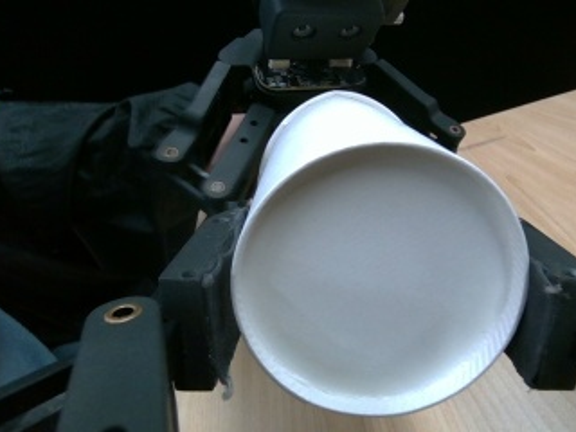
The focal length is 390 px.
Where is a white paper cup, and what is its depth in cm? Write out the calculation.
Position in the image: (380, 265)
Endpoints: (290, 391), (447, 152)
Apparent size = sqrt((447 - 290)**2 + (391 - 152)**2) = 286 px
Physical size ~ 5.3 cm
Distance from the camera = focal length * physical size / apparent size = 390 * 5.3 / 286 = 7.2 cm
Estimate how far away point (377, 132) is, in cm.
7.4
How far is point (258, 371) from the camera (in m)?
0.277
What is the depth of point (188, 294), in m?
0.069
